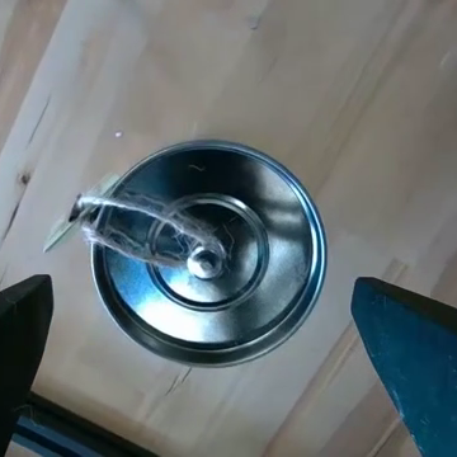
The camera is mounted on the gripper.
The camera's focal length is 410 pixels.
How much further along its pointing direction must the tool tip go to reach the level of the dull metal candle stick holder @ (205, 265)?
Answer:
2.3 centimeters in the pointing direction.
